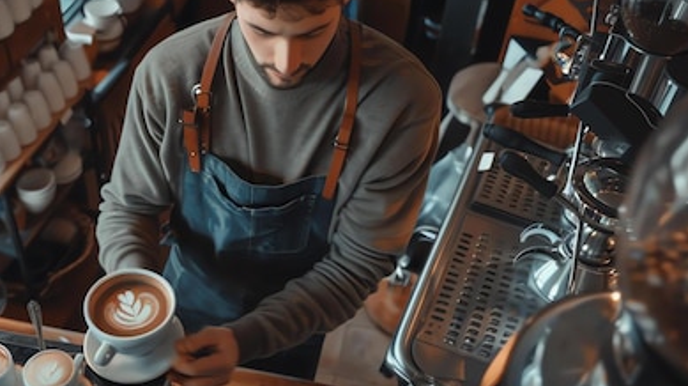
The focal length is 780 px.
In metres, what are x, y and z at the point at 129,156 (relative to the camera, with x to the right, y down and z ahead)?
(-0.39, -0.07, 1.38)

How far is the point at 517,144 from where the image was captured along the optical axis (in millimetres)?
1231

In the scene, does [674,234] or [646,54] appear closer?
[674,234]

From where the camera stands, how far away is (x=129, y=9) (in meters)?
2.69

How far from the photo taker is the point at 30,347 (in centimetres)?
107

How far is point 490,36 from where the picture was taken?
10.1 ft

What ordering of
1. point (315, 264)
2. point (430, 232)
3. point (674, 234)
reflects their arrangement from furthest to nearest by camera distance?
1. point (430, 232)
2. point (315, 264)
3. point (674, 234)

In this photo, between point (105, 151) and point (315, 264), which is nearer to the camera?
point (315, 264)

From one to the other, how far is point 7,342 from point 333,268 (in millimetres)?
580

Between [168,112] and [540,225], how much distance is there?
66cm

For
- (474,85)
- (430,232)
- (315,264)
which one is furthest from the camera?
(474,85)

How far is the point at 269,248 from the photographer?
4.88ft

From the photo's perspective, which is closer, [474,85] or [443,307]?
[443,307]

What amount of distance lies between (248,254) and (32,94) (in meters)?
1.02

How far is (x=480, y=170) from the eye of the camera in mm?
1487

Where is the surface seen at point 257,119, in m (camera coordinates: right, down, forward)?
(-0.15, -0.13, 1.33)

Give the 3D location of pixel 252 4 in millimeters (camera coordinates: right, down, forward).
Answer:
(-130, -265, 1096)

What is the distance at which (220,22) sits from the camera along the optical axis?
1.32 meters

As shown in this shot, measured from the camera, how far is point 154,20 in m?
2.77

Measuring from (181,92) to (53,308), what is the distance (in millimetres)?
1531

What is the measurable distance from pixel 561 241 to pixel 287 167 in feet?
1.55

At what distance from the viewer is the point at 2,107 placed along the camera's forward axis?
207 cm

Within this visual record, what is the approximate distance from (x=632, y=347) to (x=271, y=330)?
0.88m
